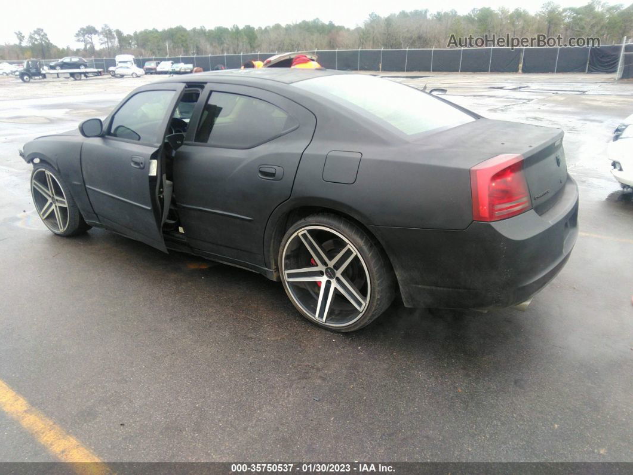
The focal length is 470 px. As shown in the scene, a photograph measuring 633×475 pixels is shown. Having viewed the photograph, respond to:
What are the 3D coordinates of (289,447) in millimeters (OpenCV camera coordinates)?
(-126, 974, 2180)

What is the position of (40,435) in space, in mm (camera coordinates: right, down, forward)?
(-1343, 961, 2281)

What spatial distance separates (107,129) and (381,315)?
2855mm

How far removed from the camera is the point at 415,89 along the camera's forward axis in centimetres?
388

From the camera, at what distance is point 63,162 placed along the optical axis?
4.35 metres

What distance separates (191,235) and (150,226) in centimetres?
34

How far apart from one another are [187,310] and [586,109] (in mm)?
14640

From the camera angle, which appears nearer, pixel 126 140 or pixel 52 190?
pixel 126 140

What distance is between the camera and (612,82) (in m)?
25.6

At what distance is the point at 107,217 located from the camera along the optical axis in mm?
4145

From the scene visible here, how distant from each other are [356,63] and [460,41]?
1657 cm

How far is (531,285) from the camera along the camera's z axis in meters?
2.51

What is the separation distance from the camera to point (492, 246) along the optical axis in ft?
7.73

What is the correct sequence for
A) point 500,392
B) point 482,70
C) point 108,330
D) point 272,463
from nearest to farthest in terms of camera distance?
point 272,463 → point 500,392 → point 108,330 → point 482,70

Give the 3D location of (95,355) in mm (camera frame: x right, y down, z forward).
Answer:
(-1358, 728, 2887)

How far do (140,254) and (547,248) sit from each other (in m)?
3.50

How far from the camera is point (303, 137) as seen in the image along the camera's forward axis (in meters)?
2.94

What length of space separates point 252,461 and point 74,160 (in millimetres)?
3335

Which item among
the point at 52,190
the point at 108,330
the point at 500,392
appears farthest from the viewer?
the point at 52,190

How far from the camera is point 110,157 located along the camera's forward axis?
3893 millimetres

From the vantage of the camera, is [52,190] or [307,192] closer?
[307,192]

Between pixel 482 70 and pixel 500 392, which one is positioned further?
pixel 482 70

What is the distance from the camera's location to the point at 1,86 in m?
35.2
